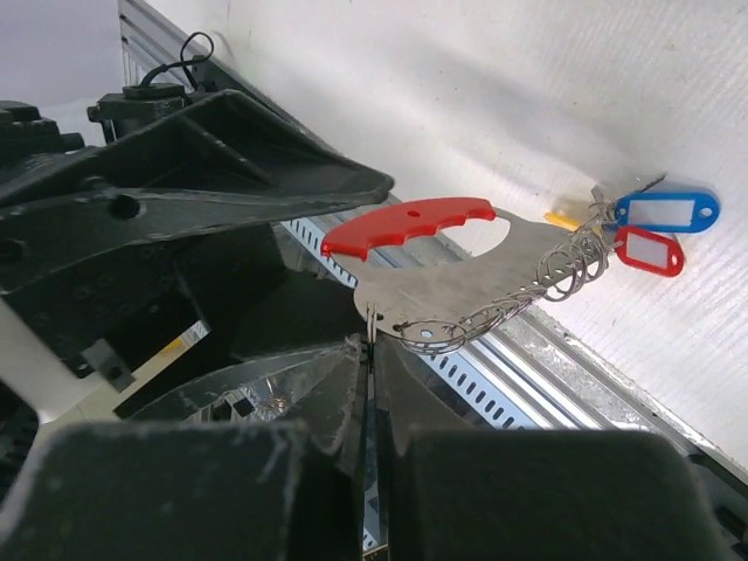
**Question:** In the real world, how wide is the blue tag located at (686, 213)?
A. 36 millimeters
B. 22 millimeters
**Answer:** B.

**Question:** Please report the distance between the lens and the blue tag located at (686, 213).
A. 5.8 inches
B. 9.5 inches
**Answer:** B.

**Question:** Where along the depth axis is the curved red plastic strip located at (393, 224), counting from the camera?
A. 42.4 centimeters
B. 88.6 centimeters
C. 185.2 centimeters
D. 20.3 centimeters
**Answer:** D.

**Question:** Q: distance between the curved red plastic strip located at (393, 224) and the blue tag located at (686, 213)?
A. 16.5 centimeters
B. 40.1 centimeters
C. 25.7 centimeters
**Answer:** A.

